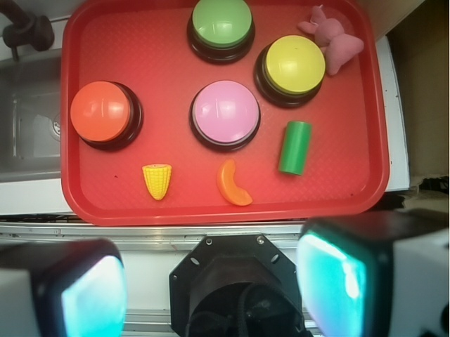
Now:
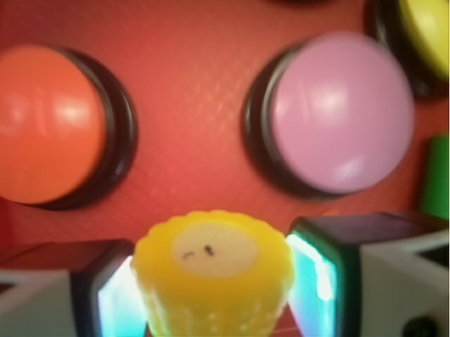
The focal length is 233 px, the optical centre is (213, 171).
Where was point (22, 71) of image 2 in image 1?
[96, 91]
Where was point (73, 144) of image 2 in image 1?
[115, 120]
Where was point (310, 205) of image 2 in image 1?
[221, 158]
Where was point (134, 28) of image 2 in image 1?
[143, 73]
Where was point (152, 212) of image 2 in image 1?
[146, 157]
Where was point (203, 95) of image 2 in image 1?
[172, 104]
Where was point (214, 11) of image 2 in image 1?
[179, 66]
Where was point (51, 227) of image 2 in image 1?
[98, 162]
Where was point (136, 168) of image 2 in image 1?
[139, 136]
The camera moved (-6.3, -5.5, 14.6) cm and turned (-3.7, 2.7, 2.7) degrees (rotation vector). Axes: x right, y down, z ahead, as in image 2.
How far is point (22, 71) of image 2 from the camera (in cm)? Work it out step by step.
Match in image 1: (96, 91)
Lens distortion: too large to triangulate
Estimated depth ≈ 9.0 cm
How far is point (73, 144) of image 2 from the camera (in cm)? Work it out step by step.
Match in image 1: (115, 120)
Lens distortion: small
With the camera's turn undone = (115, 120) rotated by (3.7, -2.7, -2.7) degrees = (97, 108)
Disparity in y = 108 - 144 = -36 px
Pixels from centre = 108 - 171 = -63 px
Depth = (focal length * move down - pixels from centre * move ahead) / disparity = (233 * (-5.5) - (-63) * 14.6) / (-36) = (-1281.5 - (-919.8)) / (-36) = -361.7 / (-36) = 10.0 cm
